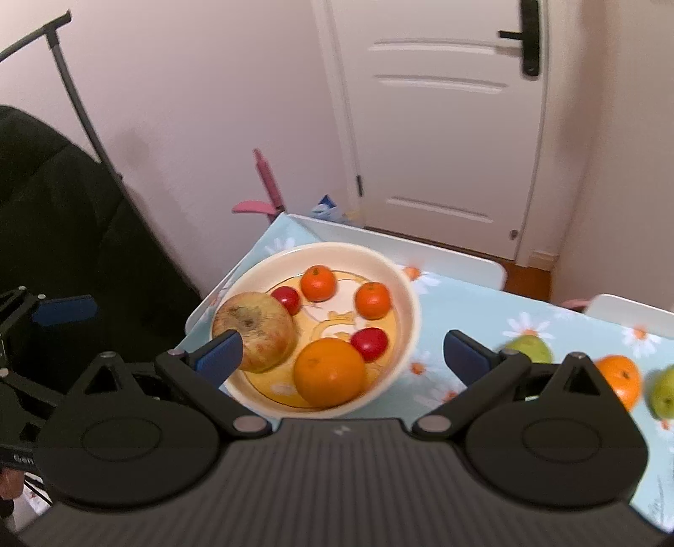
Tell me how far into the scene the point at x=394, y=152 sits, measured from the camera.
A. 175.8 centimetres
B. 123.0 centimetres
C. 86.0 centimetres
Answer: B.
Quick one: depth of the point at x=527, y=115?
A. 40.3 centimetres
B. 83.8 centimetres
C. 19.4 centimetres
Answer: B.
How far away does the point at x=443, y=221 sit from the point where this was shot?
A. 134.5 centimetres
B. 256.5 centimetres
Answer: A.
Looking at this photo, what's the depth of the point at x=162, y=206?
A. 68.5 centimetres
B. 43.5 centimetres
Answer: A.
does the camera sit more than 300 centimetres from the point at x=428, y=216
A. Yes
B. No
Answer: B.
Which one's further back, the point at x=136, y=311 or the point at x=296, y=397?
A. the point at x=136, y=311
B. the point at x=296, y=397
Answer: A.
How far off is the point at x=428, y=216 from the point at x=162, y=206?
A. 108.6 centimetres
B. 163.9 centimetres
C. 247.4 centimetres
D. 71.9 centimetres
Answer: A.
